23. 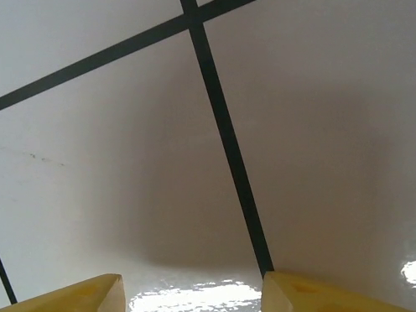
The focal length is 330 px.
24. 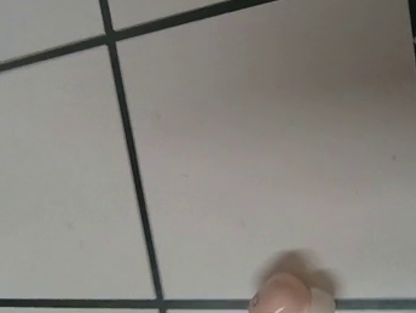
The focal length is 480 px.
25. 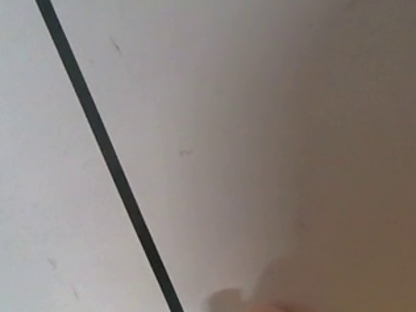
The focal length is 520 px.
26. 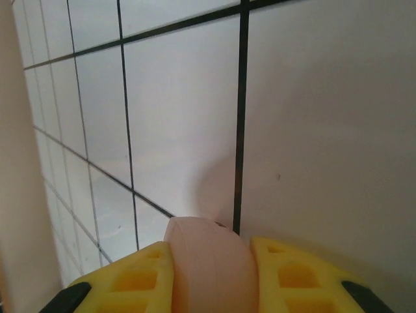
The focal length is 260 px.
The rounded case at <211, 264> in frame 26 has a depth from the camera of 7.4 centimeters.
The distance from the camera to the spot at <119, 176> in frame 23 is 9.8 centimeters.
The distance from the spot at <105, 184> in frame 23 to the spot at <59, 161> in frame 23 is 1.8 centimeters.
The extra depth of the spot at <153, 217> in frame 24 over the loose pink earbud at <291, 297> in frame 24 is 2.6 centimeters.
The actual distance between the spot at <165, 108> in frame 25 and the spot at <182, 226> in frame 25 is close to 2.3 centimeters.
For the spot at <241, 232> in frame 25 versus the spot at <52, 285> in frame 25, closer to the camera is the spot at <241, 232> in frame 25.
